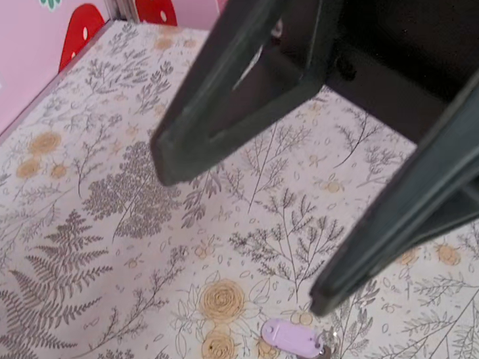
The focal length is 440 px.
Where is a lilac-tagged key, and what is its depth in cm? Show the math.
Pixel: (291, 337)
Edge pixels: (263, 326), (322, 349)
Apparent size = √((322 − 263)² + (349 − 326)²) = 63 px
Real size ≈ 4.9 cm
Distance from the camera = focal length × real size / apparent size = 440 × 4.9 / 63 = 34.2 cm
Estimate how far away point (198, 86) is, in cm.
9.2
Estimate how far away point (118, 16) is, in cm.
73.7
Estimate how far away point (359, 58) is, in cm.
13.4
